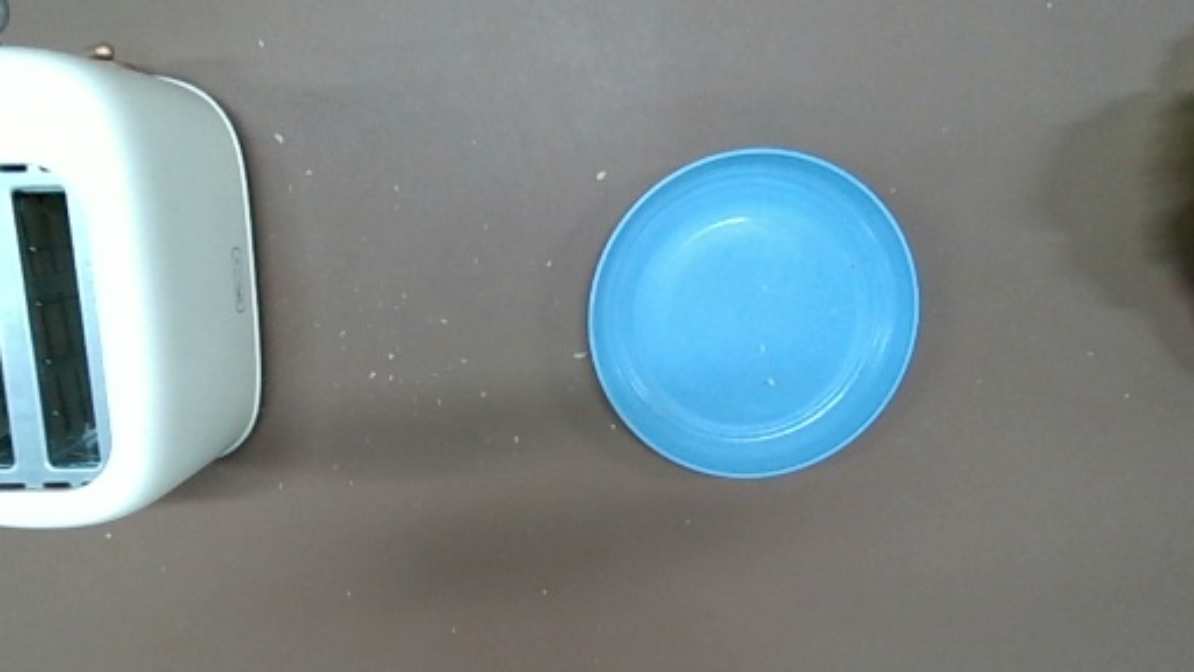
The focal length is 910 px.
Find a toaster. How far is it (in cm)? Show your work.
Pixel: (59, 225)
Opposite edges: (36, 49), (89, 524)
Size in pixels = sqrt((89 - 36)^2 + (524 - 49)^2) = 478 px
Real size ≈ 21.7 cm
Depth = focal length * real size / size in pixels = 910 * 21.7 / 478 = 41.3 cm
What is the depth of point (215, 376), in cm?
51.1
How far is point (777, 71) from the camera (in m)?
0.53
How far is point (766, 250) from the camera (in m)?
0.55
